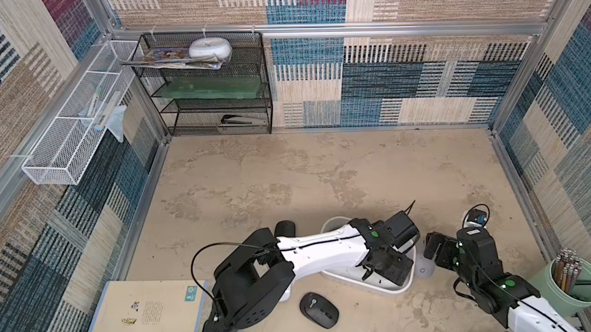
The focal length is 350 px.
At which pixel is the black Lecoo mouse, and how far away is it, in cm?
(315, 307), 82.8 cm
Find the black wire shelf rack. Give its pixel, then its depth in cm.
(197, 84), 99.8 cm
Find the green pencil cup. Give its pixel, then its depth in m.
(556, 276), 0.749 m
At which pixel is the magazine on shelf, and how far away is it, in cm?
(173, 57), 93.5 cm
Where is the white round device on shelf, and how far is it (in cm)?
(219, 50), 89.9 cm
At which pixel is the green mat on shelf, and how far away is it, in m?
(189, 88), 0.998 m
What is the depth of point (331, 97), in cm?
117.6
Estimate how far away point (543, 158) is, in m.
1.03
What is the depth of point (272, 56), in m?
1.05
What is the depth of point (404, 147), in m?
1.19
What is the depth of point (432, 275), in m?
0.90
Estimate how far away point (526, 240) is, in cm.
96.7
